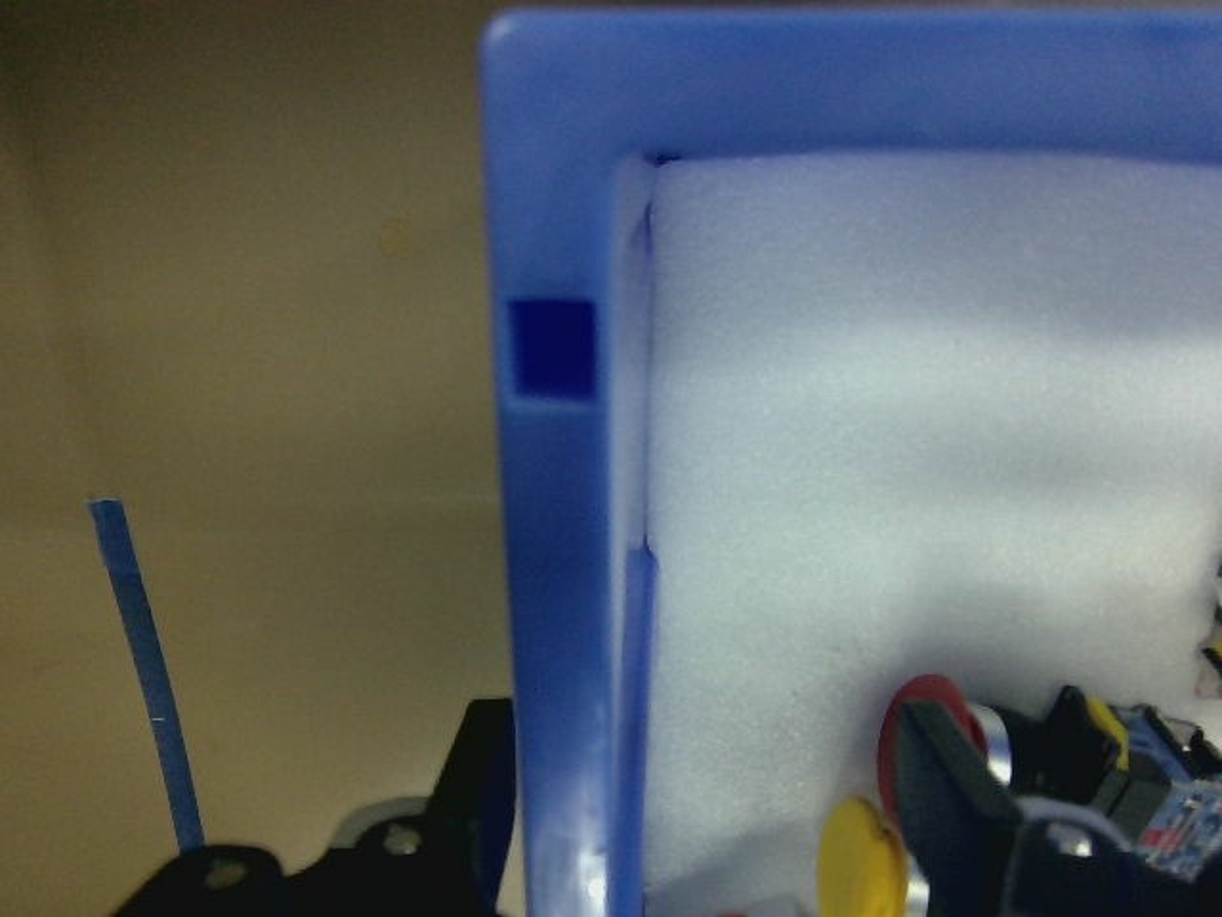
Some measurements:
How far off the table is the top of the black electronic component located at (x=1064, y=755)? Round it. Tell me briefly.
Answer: It reaches 0.05 metres.
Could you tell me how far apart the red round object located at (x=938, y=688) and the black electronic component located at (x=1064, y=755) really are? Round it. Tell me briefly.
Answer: ~0.03 metres
